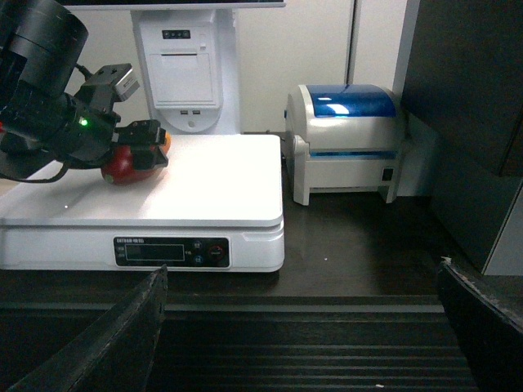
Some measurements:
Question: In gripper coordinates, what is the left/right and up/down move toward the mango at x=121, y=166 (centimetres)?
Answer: Left by 18.5 centimetres and down by 8.8 centimetres.

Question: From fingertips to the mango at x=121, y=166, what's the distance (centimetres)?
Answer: 34.7 centimetres.

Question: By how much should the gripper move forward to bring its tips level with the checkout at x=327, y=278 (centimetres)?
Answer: 23.1 centimetres.

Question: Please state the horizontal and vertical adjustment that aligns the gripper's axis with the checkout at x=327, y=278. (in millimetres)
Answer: Right by 64 millimetres and down by 217 millimetres.

